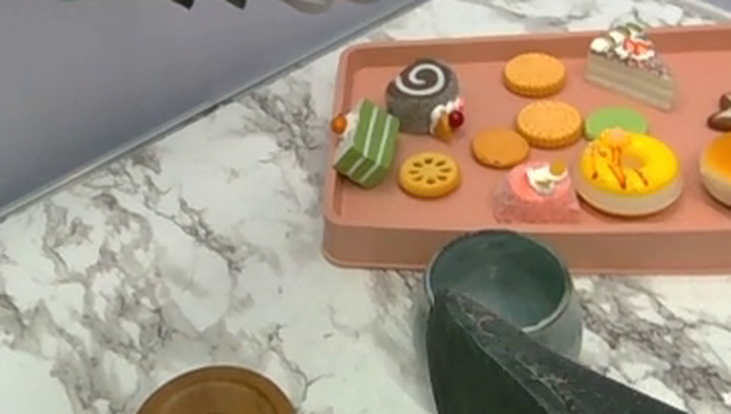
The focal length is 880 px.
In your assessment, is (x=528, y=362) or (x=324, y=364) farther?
(x=324, y=364)

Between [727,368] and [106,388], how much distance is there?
392 millimetres

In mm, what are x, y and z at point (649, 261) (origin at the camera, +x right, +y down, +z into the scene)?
(183, 36, 610)

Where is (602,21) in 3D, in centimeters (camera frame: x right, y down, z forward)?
(21.0, -16.8, 82.9)

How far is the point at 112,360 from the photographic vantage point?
598 mm

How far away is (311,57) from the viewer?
0.835 m

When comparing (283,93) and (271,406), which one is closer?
(271,406)

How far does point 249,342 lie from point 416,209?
0.157 meters

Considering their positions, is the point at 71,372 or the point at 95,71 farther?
the point at 95,71

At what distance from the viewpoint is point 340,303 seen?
61.8cm

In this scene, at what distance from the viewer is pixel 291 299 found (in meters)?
0.624

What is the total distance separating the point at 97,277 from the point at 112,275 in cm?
1.2

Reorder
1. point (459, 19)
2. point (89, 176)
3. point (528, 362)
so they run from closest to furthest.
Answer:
point (528, 362), point (89, 176), point (459, 19)

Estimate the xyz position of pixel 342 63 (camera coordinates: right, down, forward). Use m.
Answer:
(-0.022, -0.123, 0.758)

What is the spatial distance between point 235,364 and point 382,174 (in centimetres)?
17.8

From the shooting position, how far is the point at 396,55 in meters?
0.774

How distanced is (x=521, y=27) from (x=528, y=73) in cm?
11.5

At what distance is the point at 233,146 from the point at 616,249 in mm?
325

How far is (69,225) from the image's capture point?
69.9cm

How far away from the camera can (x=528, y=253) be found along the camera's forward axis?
1.741 ft

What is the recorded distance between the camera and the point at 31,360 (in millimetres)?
603

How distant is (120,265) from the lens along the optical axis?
0.661 m

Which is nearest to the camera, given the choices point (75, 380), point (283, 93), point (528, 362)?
point (528, 362)
